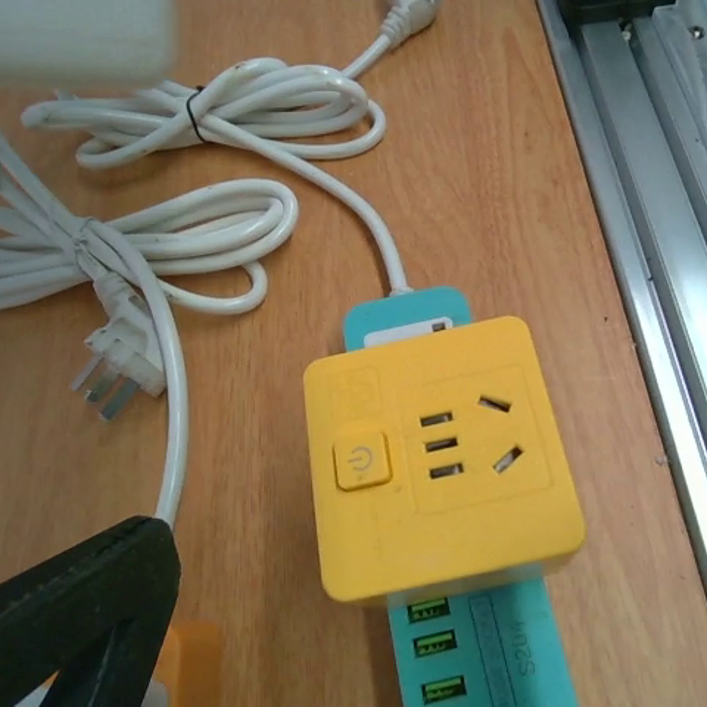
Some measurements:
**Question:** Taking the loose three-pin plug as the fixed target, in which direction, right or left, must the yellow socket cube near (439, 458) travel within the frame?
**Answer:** Left.

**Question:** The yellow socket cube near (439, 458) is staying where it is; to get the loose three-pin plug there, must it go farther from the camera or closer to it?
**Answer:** Closer.

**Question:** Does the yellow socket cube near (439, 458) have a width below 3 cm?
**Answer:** Nope.

